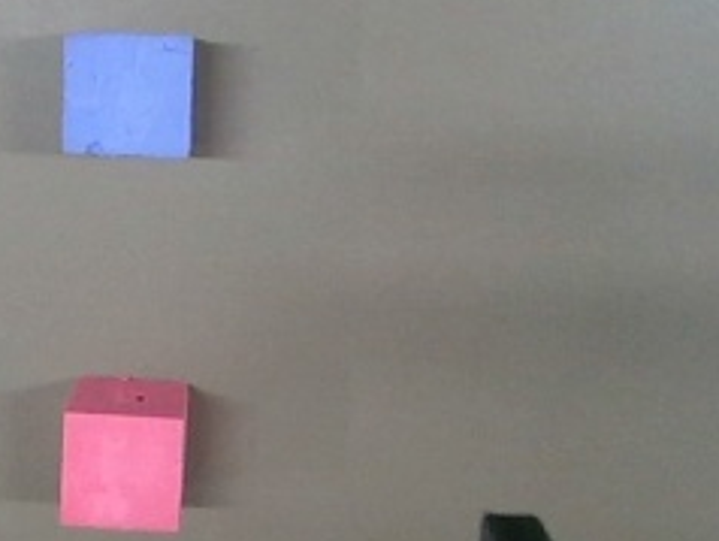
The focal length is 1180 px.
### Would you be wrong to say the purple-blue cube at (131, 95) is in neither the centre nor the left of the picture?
yes

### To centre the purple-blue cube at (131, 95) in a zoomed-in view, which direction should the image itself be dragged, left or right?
right

